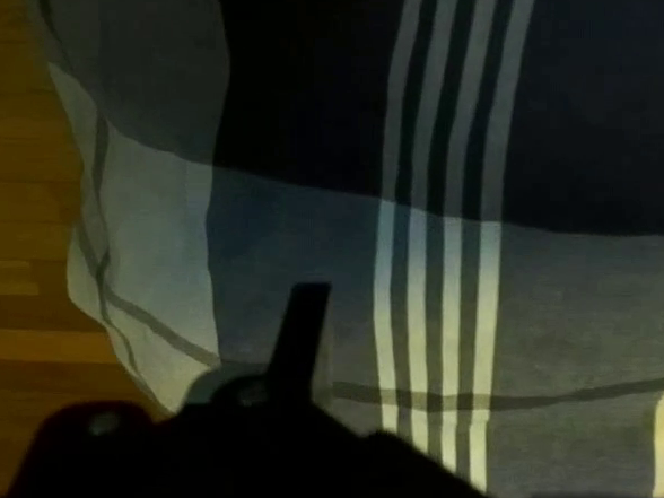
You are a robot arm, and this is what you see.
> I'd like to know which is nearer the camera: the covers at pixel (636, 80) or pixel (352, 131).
covers at pixel (636, 80)
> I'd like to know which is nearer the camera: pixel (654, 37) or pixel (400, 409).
pixel (654, 37)
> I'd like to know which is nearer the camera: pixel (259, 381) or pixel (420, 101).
pixel (259, 381)
